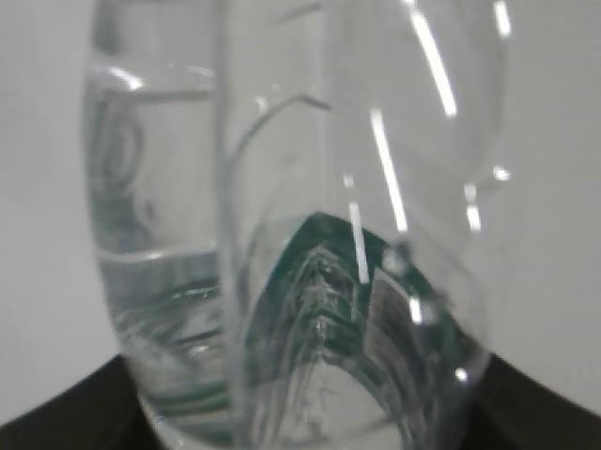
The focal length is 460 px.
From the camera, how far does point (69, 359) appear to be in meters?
0.37

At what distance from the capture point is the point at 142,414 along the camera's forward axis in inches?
2.83

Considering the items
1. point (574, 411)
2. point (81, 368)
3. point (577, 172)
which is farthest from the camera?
point (81, 368)

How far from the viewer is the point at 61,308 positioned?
359mm

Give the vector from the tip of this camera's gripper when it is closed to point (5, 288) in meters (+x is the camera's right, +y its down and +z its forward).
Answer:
(-0.194, 0.027, 0.184)

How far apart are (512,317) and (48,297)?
328 millimetres

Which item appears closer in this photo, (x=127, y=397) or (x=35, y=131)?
(x=127, y=397)

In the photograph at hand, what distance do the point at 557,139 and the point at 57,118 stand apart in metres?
0.35

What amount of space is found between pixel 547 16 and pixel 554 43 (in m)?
0.02

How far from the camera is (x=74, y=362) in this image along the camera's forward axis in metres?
0.38

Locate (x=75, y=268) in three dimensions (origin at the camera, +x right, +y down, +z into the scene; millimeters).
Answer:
(-181, 48, 369)

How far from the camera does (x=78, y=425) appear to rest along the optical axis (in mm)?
64

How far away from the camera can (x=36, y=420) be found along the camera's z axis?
0.07 metres

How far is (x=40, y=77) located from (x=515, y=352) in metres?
0.37

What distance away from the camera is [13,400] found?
0.32m

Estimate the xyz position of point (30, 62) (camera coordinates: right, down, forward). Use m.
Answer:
(-0.183, -0.098, 0.313)

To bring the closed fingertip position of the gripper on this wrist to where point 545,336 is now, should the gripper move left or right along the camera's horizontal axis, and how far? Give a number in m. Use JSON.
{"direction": "right", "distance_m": 0.155}

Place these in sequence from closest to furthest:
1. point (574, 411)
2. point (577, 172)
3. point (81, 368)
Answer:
point (574, 411) → point (577, 172) → point (81, 368)

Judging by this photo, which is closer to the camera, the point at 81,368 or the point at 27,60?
the point at 27,60

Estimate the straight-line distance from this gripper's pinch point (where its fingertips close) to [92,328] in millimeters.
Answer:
337

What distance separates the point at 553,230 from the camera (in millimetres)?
299

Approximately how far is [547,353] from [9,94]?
1.248 ft

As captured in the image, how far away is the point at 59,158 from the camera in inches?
13.59

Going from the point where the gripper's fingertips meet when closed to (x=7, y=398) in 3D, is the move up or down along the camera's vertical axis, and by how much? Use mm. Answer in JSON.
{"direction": "down", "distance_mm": 104}

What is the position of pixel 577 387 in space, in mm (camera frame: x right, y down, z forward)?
(169, 111, 286)

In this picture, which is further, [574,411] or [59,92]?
[59,92]

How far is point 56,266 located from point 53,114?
11.3cm
